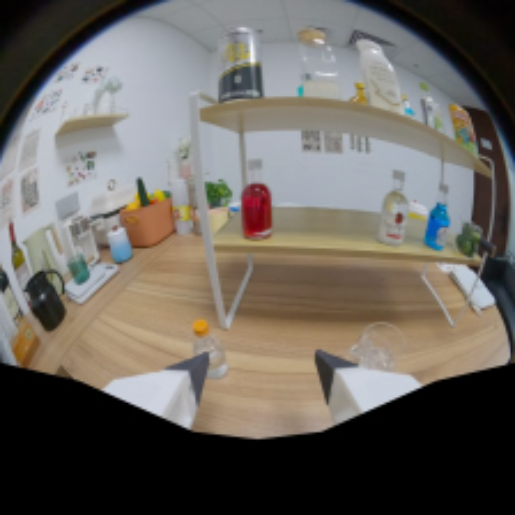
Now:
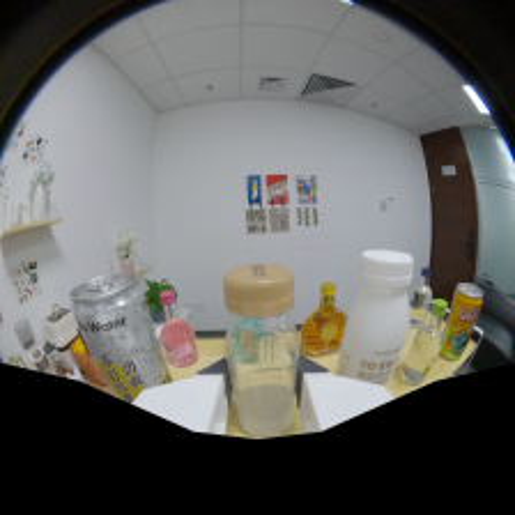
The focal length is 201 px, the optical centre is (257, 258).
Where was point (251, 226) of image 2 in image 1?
[306, 144]
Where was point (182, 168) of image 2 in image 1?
hidden
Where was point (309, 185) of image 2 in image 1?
hidden
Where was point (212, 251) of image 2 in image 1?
[267, 165]
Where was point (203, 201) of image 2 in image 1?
hidden
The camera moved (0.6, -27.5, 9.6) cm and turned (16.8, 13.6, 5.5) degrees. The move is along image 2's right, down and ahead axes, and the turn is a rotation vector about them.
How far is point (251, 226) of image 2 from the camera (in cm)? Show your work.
Same point in image 1: (306, 144)
Lens distortion: too large to triangulate
Estimated depth: about 189.7 cm
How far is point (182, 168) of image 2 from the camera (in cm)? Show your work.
Same point in image 1: hidden, so can't triangulate
Estimated depth: about 174.1 cm
